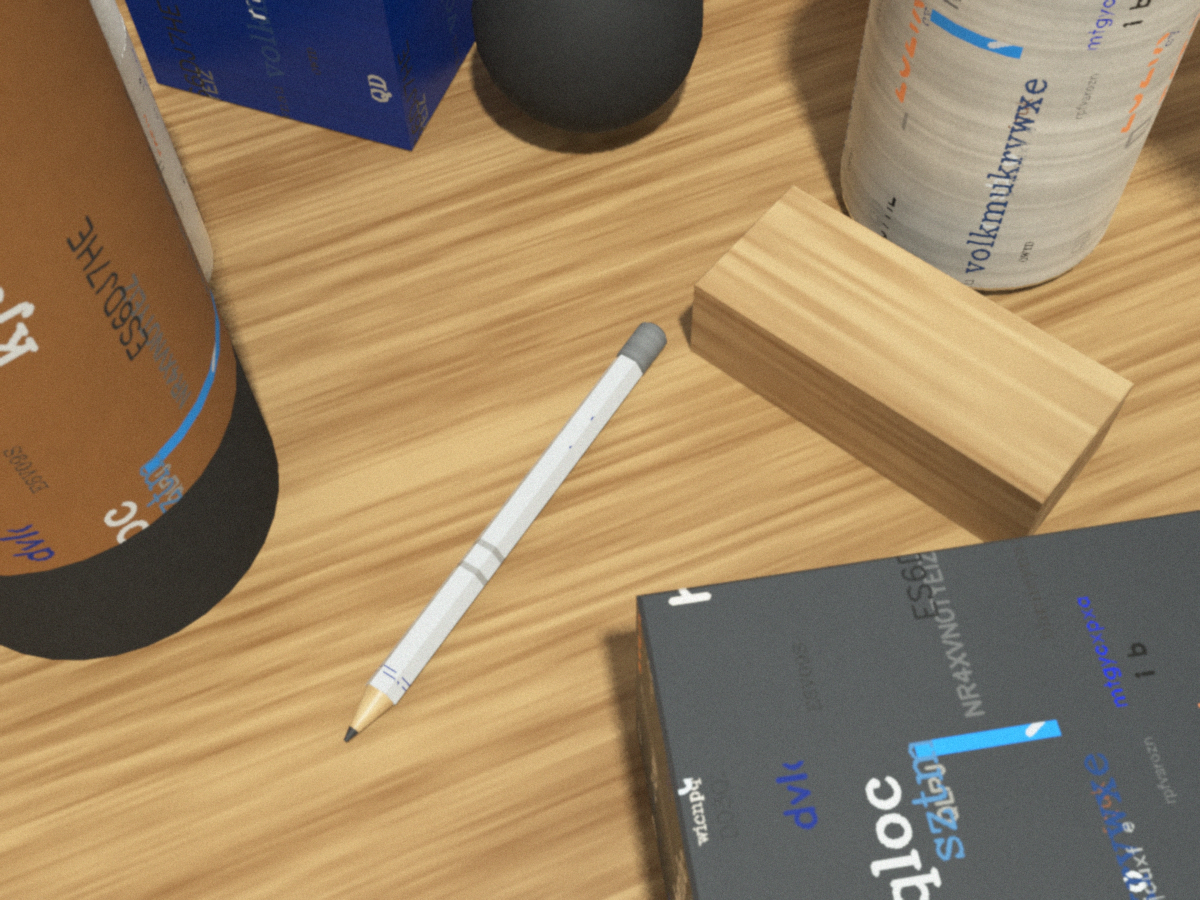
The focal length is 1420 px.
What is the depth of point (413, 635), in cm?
28.7
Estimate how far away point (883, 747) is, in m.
0.216
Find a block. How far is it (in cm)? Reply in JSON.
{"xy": [904, 367], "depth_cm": 29.6}
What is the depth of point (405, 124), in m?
0.355
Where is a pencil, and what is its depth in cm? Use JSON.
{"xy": [506, 528], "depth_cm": 29.9}
